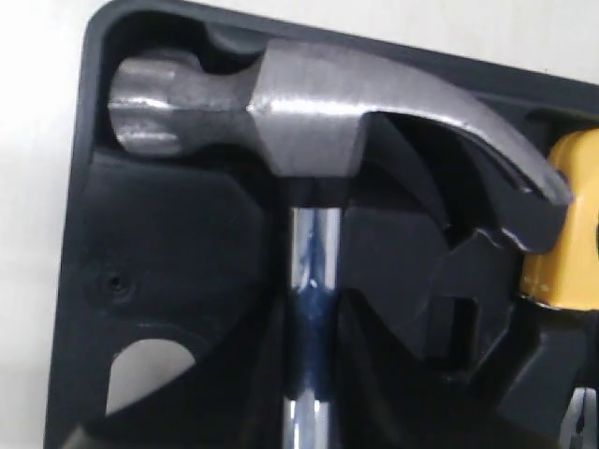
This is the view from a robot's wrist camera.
> Depth to the surface at (202, 319), please.
A: 4.7 inches
B: 2.7 inches
A
> Of the two, the surface at (55, 354) and the surface at (415, 363), which is closest to the camera?
A: the surface at (415, 363)
B: the surface at (55, 354)
A
> Is the camera closer to the surface at (386, 31) than to the surface at (107, 297)?
A: Yes
B: No
B
> Is the surface at (41, 95) more distant from the camera than 11 inches?
A: No
B: Yes
A
> How long would a straight line from the surface at (107, 297) to the surface at (202, 319) be (inches)?
0.9 inches
> What's the distance between the surface at (598, 78) and the surface at (55, 354)?
A: 7.7 inches
B: 13.7 inches
A
